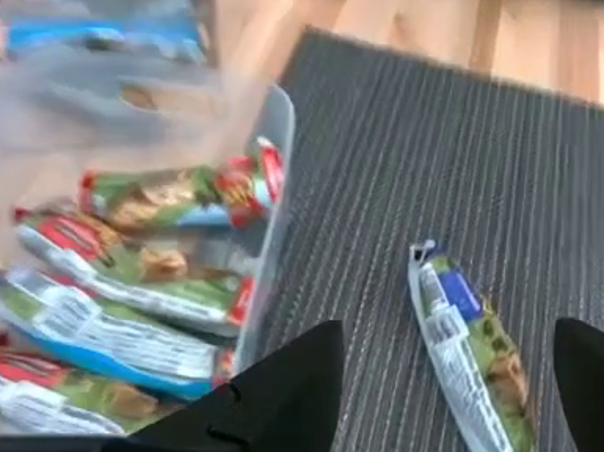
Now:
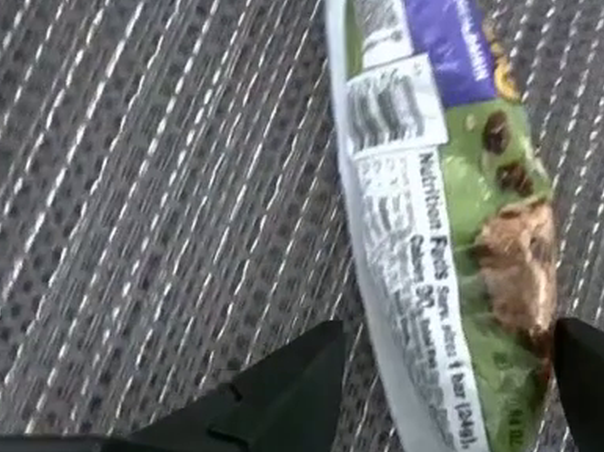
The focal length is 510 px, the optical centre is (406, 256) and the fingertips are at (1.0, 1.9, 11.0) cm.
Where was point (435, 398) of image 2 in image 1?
[487, 436]
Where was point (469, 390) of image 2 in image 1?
[500, 428]
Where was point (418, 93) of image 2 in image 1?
[454, 318]
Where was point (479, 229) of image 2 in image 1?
[490, 367]
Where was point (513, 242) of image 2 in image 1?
[505, 369]
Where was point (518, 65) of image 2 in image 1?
[492, 300]
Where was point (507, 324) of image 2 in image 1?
[509, 401]
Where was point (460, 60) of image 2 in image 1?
[468, 303]
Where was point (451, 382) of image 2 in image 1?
[492, 427]
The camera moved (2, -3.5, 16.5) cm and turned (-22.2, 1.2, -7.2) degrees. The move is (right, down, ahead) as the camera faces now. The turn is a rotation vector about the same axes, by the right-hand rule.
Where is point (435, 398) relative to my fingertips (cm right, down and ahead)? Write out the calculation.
In image 1: (487, 436)
Lens distortion: small
Corrected for the turn = (487, 436) rotated by (22.2, -1.2, 7.2) degrees = (462, 239)
Shift in y = 239 - 398 = -159 px
Pixels from centre = 239 - 256 = -17 px
Depth = (focal length × move down - pixels from centre × move ahead) / shift = (510 × (-3.5) - (-17) × 16.5) / (-159) = (-1785 - (-280.5)) / (-159) = -1504.5 / (-159) = 9.5 cm
Right of the camera = (x - centre x) × depth / focal length = (435 - 406) × 9.5 / 510 = 0.5 cm
Down from the camera = (y - centre y) × depth / focal length = (398 - 256) × 9.5 / 510 = 2.6 cm
Offset = (right, down, depth) - fingertips = (0.5, 2.6, 9.5) - (1.0, 1.9, 11.0) = (-0.5, 0.7, -1.5) cm
Between the fingers? yes
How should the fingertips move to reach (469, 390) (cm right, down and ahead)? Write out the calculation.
In image 1: (500, 428)
Lens distortion: small
Corrected for the turn = (500, 428) rotated by (22.2, -1.2, 7.2) degrees = (475, 234)
Shift in y = 234 - 390 = -156 px
Pixels from centre = 234 - 256 = -22 px
Depth = (focal length × move down - pixels from centre × move ahead) / shift = (510 × (-3.5) - (-22) × 16.5) / (-156) = (-1785 - (-363)) / (-156) = -1422 / (-156) = 9.1 cm
Right of the camera = (x - centre x) × depth / focal length = (469 - 406) × 9.1 / 510 = 1.1 cm
Down from the camera = (y - centre y) × depth / focal length = (390 - 256) × 9.1 / 510 = 2.4 cm
Offset = (right, down, depth) - fingertips = (1.1, 2.4, 9.1) - (1.0, 1.9, 11.0) = (0.1, 0.5, -1.9) cm
Between the fingers? yes
